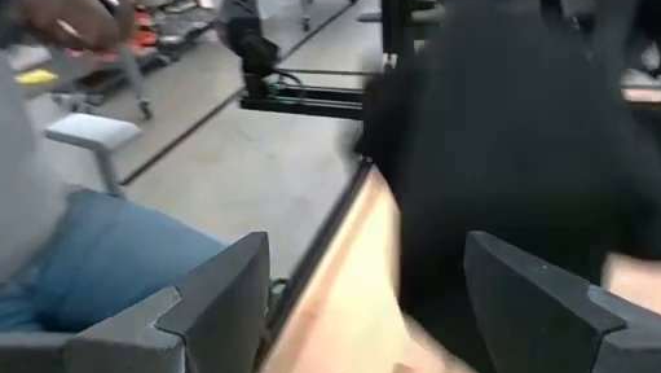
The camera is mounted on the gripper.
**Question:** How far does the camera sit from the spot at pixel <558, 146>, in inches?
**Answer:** 5.2 inches

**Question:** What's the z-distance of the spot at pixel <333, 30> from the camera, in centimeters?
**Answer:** 393.4 centimeters

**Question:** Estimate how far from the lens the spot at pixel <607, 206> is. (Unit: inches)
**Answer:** 4.9 inches

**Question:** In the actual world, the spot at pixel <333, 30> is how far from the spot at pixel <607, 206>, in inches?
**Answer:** 160.8 inches

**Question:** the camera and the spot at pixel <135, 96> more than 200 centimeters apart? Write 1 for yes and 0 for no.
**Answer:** 1

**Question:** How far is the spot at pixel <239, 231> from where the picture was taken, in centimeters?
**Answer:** 178.5 centimeters

